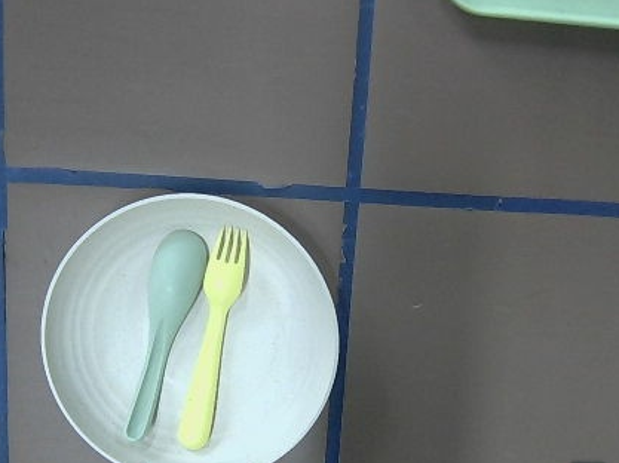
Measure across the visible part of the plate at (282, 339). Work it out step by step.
True span ≈ 19.9 cm
Edges: (42, 339), (337, 339)
Span in pixels = 337 - 42 = 295 px
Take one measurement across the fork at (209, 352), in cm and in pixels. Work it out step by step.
True span ≈ 15.7 cm
Edges: (190, 449), (234, 227)
Span in pixels = √((234 - 190)² + (449 - 227)²) = 226 px
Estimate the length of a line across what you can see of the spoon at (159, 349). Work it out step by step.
True span ≈ 14.9 cm
Edges: (140, 438), (186, 230)
Span in pixels = √((186 - 140)² + (438 - 230)²) = 213 px
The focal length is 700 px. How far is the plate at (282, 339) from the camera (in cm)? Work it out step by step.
Depth = focal length × true span / span in pixels = 700 × 19.9 / 295 = 47.2 cm
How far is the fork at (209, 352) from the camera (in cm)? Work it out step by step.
Depth = focal length × true span / span in pixels = 700 × 15.7 / 226 = 48.6 cm
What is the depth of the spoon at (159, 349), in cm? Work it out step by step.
Depth = focal length × true span / span in pixels = 700 × 14.9 / 213 = 49.0 cm
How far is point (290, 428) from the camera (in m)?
0.484
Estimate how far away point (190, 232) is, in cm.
47.2
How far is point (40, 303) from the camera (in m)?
0.485
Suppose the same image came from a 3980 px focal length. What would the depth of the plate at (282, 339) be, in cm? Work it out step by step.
Depth = focal length × true span / span in pixels = 3980 × 19.9 / 295 = 268.5 cm
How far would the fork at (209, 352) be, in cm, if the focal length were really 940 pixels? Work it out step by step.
Depth = focal length × true span / span in pixels = 940 × 15.7 / 226 = 65.3 cm
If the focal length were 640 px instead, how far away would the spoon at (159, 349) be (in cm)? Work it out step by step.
Depth = focal length × true span / span in pixels = 640 × 14.9 / 213 = 44.8 cm
